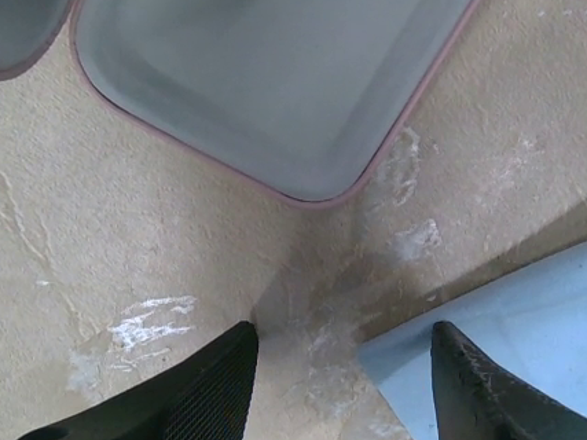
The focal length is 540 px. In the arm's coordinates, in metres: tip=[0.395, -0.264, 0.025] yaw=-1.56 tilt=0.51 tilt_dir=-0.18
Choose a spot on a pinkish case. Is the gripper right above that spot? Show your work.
Pinkish case: pixel (274, 37)
Spot straight below the gripper: (342, 323)
Offset right in the image ≈ -0.015 m
Offset up in the image ≈ 0.077 m
Image right, in the arm's axes = (cos(yaw), sin(yaw)) = (cos(-1.56), sin(-1.56)) = (0.011, -1.000)
Image up, in the arm's axes = (-sin(yaw), cos(yaw)) = (1.000, 0.011)
Move = offset right · image right + offset up · image up = -0.015 · (0.011, -1.000) + 0.077 · (1.000, 0.011) = (0.077, 0.016) m
Goal = tip + move = (0.395, -0.264) + (0.077, 0.016) = (0.472, -0.248) m
Length of the move = √(0.077² + 0.016²) = 0.079 m
Lined up (within 0.02 m)? 0.079 ≥ 0.02, so no
